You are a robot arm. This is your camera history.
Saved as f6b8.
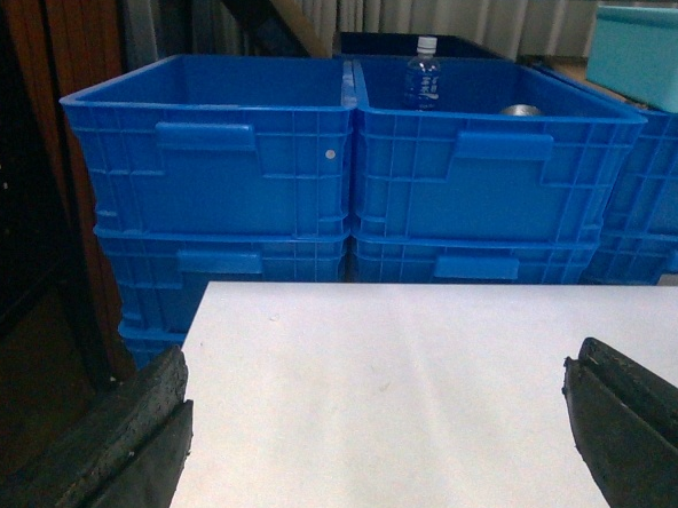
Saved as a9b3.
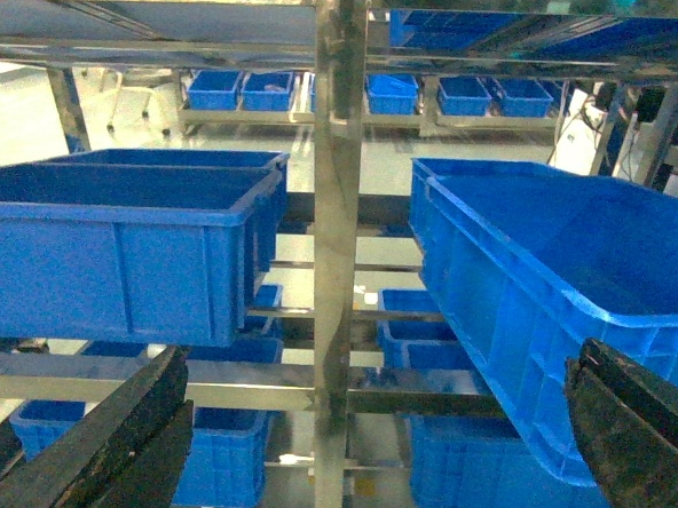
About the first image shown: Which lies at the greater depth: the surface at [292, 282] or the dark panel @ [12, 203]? the dark panel @ [12, 203]
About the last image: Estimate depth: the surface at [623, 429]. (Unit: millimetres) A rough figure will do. 80 mm
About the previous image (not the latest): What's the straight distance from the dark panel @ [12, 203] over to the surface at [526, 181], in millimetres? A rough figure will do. 875 mm
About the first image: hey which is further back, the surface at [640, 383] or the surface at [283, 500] the surface at [283, 500]
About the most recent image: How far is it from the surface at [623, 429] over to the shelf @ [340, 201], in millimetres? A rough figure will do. 338 mm
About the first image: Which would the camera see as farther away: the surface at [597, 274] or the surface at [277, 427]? the surface at [597, 274]
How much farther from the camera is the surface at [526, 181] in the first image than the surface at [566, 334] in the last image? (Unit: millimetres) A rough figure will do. 168 mm
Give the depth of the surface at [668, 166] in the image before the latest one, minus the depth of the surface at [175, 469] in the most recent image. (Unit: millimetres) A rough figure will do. 469 mm
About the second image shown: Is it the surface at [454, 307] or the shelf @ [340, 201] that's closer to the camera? the shelf @ [340, 201]
